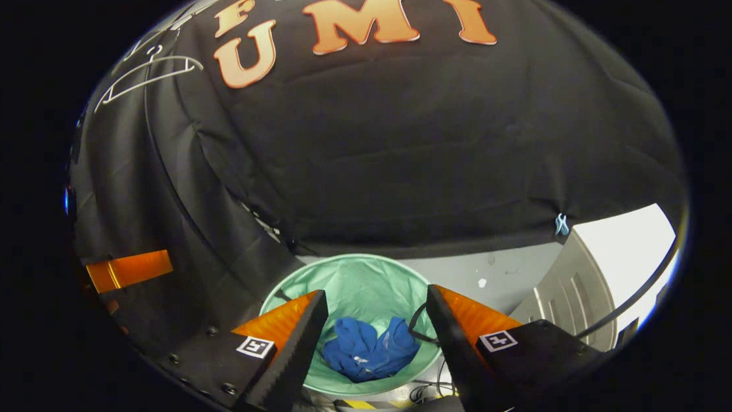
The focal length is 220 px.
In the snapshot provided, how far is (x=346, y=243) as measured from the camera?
1120mm

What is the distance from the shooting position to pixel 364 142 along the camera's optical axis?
701 mm

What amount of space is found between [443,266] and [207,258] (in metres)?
1.202

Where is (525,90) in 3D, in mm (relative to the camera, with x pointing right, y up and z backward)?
(592, 487, -493)

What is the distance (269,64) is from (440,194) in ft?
2.873

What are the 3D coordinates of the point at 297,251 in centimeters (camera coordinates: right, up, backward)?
(-38.9, -29.5, -112.9)

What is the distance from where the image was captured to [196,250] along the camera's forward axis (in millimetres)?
705

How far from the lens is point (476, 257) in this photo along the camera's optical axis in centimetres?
99.3

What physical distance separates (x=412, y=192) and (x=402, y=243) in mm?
377

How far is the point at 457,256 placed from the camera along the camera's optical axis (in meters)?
1.049

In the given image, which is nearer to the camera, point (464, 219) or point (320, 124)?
point (320, 124)

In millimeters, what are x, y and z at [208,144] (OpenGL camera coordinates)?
(-661, 290, -658)

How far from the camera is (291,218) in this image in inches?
38.67

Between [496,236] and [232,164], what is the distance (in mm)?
1324

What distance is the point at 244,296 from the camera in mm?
847

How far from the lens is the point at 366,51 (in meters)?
0.501

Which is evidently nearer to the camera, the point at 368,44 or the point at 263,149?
the point at 368,44

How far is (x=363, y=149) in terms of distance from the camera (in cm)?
71.7

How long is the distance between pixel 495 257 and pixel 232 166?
1377 millimetres

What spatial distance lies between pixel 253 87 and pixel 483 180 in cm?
98.5

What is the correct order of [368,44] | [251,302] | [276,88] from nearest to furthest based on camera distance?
1. [368,44]
2. [276,88]
3. [251,302]

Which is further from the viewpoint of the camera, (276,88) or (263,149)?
(263,149)

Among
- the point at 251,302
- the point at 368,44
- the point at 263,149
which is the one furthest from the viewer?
the point at 251,302
